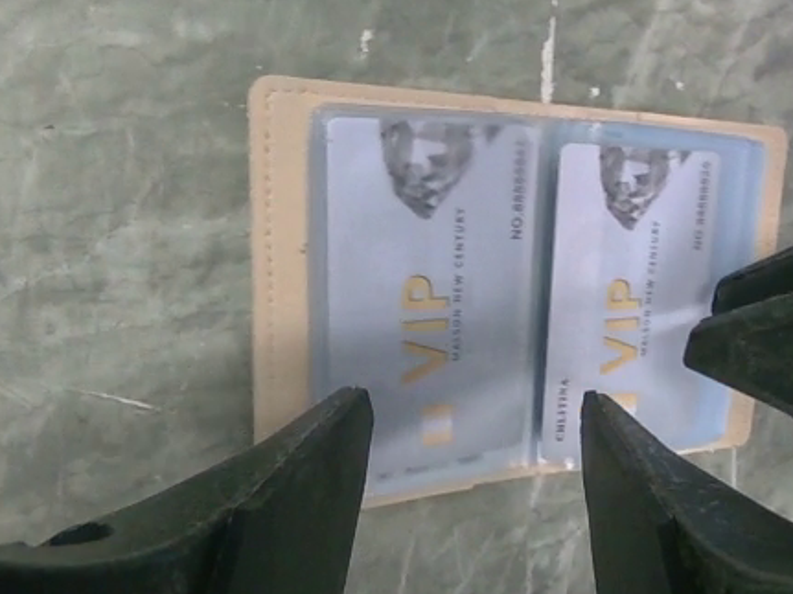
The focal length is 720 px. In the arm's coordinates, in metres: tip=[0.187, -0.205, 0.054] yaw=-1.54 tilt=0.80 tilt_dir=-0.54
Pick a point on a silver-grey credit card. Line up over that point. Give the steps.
Silver-grey credit card: pixel (427, 326)
Going straight down, the gripper lands at: (424, 359)
Error right in the picture ~ 0.001 m
Error up in the picture ~ 0.009 m
Picture right, in the arm's axes = (cos(yaw), sin(yaw)) = (cos(-1.54), sin(-1.54)) = (0.031, -1.000)
Picture up, in the arm's axes = (-sin(yaw), cos(yaw)) = (1.000, 0.031)
Move = error right * picture right + error up * picture up = 0.001 * (0.031, -1.000) + 0.009 * (1.000, 0.031) = (0.009, -0.001) m
Target = tip + move = (0.187, -0.205) + (0.009, -0.001) = (0.196, -0.206) m
Distance to move = sqrt(0.009**2 + (-0.001)**2) = 0.009 m
Already lined up (within 0.02 m)? 0.009 < 0.02, so yes
